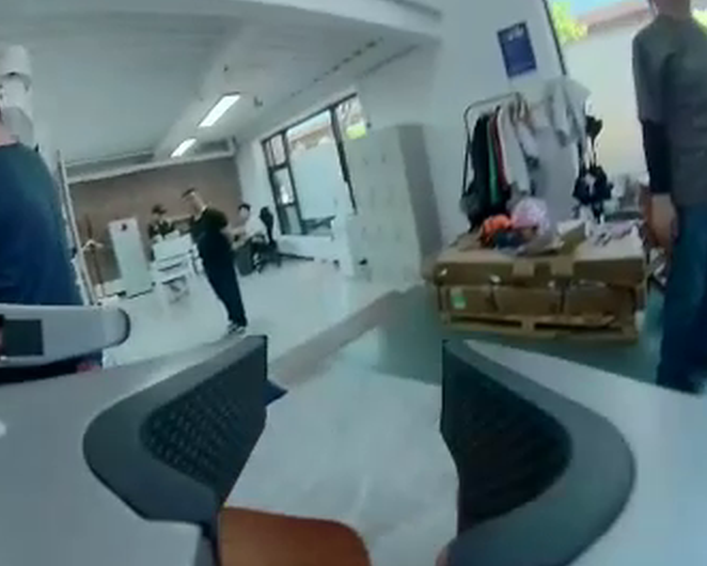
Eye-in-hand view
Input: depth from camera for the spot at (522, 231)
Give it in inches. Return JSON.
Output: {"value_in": 77.2}
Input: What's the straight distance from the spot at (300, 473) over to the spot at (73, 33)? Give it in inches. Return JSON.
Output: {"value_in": 111.8}
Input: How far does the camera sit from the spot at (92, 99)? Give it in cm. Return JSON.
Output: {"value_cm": 251.6}
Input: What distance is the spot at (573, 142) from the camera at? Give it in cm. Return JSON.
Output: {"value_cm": 193.6}
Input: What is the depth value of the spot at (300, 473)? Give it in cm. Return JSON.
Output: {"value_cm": 51.8}
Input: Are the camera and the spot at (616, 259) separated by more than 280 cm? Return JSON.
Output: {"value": false}
